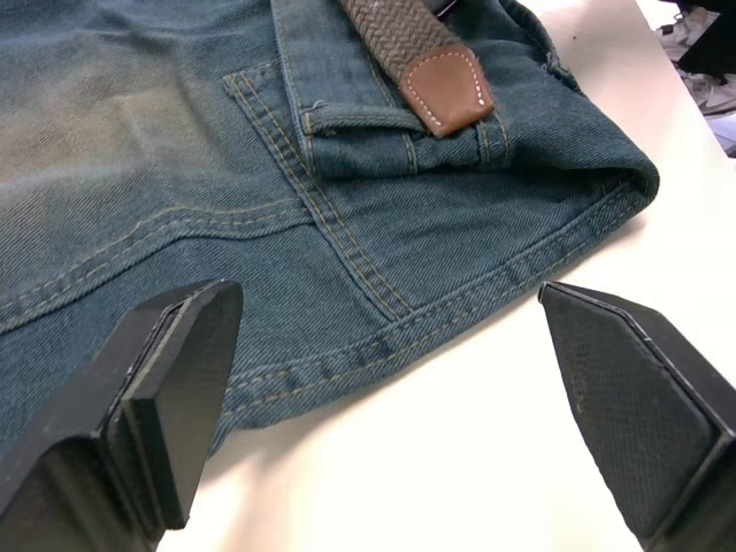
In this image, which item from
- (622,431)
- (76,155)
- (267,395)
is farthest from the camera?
(76,155)

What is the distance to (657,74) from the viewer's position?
8.50 inches

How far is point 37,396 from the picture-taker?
5.47 inches

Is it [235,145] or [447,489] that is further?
[235,145]

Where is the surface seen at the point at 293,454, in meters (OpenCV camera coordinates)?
(-0.022, 0.054, 0.136)

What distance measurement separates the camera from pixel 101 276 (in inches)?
6.22

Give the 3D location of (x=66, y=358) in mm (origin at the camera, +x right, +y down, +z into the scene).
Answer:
(-97, 26, 145)

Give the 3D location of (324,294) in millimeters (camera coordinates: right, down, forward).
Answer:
(-15, 6, 157)

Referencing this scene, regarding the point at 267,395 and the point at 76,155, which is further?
the point at 76,155

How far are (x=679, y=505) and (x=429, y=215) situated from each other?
0.123 m

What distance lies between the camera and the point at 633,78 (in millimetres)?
213

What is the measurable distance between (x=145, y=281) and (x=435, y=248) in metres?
0.102

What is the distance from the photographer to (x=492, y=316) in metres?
0.157

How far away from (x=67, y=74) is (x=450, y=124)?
0.181 metres

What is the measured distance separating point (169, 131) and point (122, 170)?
27 millimetres

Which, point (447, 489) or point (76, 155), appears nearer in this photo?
point (447, 489)

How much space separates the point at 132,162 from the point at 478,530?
183 millimetres

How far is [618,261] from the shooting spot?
0.538 feet

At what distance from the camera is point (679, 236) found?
0.557 feet

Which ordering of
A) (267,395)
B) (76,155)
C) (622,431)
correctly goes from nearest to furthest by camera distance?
(622,431), (267,395), (76,155)

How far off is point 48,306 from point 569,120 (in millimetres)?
197

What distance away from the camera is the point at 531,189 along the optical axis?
17.3 centimetres

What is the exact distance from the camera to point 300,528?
5.03 inches
